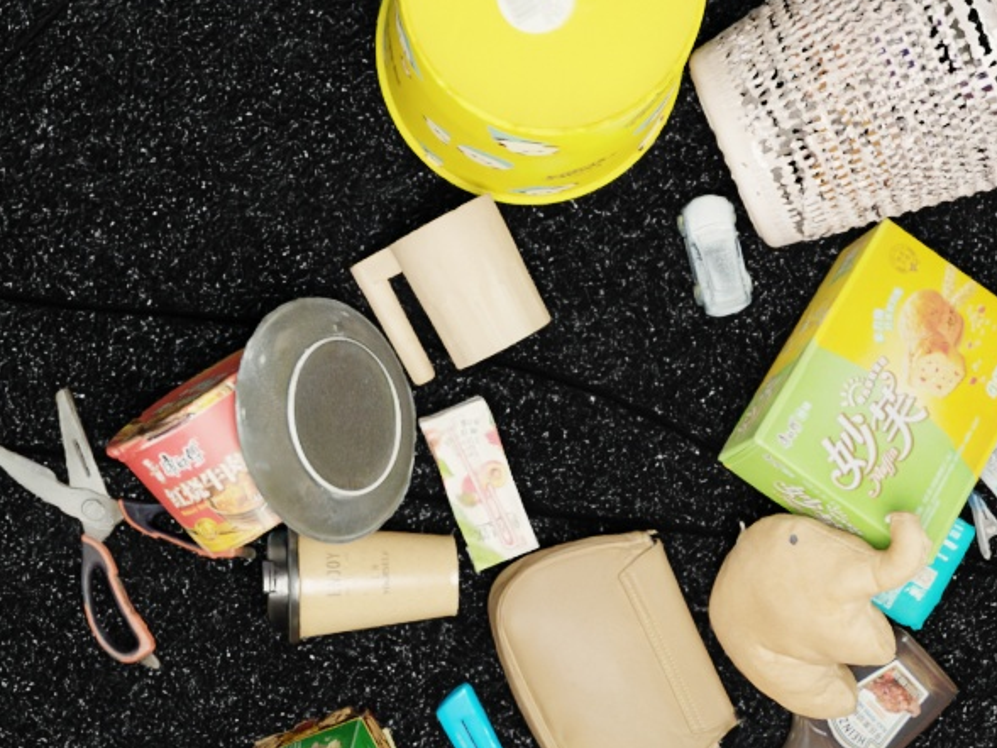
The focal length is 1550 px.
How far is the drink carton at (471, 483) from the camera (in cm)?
117.0
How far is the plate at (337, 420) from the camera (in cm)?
111.0
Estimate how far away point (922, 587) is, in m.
1.152
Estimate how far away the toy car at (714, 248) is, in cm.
116.0
